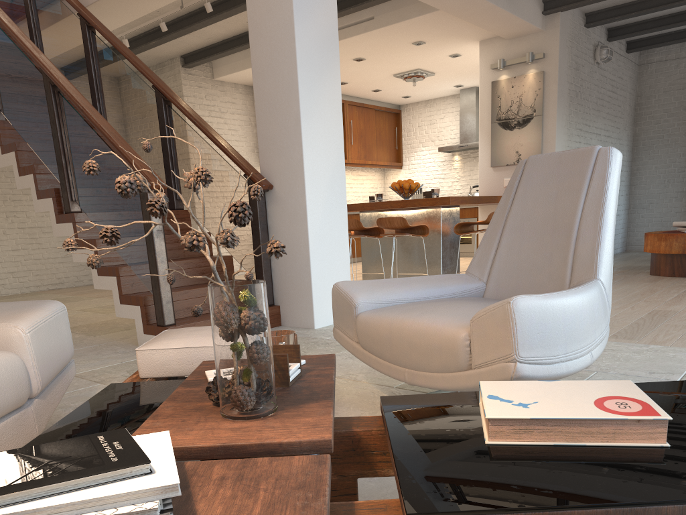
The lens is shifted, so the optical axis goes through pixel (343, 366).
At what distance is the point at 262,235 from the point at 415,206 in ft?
5.85

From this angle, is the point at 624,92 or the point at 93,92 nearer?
the point at 93,92

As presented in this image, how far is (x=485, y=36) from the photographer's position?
277 inches

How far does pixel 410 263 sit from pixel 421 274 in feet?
1.02

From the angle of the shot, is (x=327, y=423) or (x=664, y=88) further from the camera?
(x=664, y=88)

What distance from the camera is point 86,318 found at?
5455mm

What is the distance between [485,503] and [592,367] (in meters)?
2.24

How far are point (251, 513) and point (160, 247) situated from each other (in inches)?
126

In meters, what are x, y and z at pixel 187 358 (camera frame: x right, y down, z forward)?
(-0.51, -0.03, 1.91)

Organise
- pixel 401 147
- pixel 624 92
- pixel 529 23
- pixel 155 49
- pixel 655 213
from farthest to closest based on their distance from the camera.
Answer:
pixel 401 147, pixel 655 213, pixel 624 92, pixel 155 49, pixel 529 23

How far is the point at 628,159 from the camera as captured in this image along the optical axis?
9194 millimetres

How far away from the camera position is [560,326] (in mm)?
1760

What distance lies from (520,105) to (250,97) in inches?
163

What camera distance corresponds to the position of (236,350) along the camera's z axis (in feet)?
3.78

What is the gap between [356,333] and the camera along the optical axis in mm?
2351

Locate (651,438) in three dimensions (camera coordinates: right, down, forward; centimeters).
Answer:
(56, 13, 107)

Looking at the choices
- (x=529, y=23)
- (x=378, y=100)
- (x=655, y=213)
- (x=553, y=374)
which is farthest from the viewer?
(x=378, y=100)

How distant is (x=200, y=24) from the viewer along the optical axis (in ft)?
20.8

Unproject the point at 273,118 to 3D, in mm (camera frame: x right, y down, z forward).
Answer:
(-487, -1742, 4103)

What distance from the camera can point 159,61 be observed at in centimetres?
816

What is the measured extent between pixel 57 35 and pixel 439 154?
7.02m

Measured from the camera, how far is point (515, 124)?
23.4ft

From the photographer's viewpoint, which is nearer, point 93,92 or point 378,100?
point 93,92
